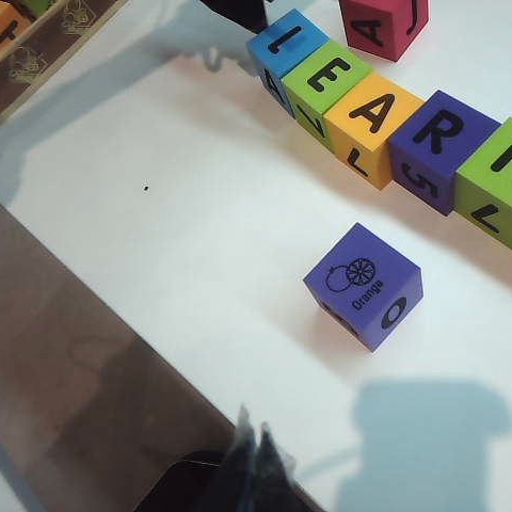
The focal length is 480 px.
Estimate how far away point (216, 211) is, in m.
0.404
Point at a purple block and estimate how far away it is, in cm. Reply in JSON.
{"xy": [363, 283], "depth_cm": 29.2}
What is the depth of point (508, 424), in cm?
28.9
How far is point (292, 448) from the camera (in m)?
0.316
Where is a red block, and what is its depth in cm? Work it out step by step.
Pixel: (382, 27)
Edge pixels: (345, 30), (419, 30)
Apparent size = 419 - 345 = 74 px
Real size ≈ 6.3 cm
Depth = focal length · real size / apparent size = 480 · 6.3 / 74 = 40.9 cm
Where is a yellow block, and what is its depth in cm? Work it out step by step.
Pixel: (374, 107)
Edge pixels: (347, 165), (395, 84)
Apparent size = √((395 - 347)² + (165 - 84)²) = 94 px
Real size ≈ 6.8 cm
Depth = focal length · real size / apparent size = 480 · 6.8 / 94 = 34.7 cm
